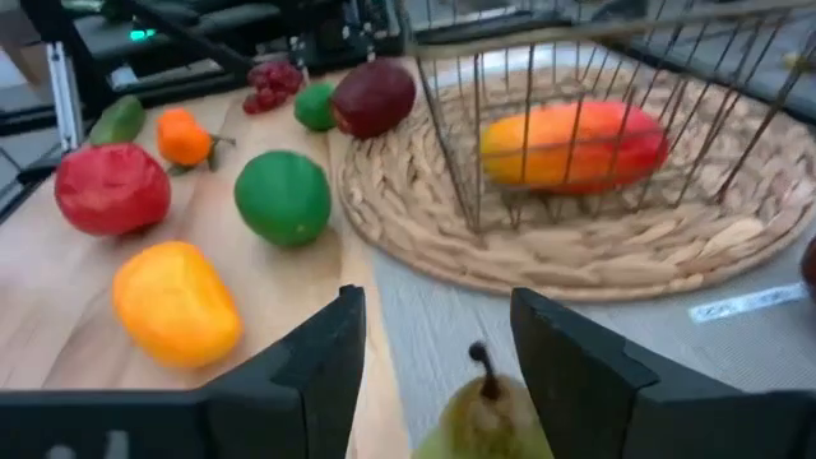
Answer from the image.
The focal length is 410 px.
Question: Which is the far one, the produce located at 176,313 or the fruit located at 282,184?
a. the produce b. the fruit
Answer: b.

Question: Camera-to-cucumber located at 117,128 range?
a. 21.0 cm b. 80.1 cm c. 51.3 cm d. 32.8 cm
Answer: c.

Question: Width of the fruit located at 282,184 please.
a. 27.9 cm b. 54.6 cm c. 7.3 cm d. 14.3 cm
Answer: c.

